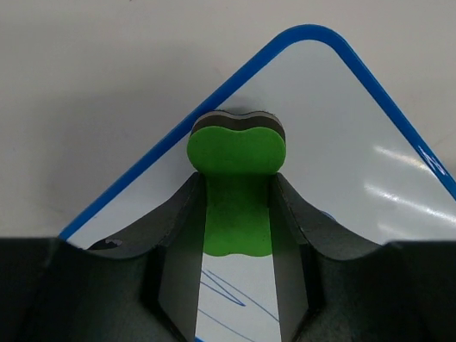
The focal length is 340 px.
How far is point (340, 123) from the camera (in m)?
0.170
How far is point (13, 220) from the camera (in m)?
0.224
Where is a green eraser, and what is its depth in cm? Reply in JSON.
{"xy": [236, 150], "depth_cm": 13.4}
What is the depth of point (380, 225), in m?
0.198
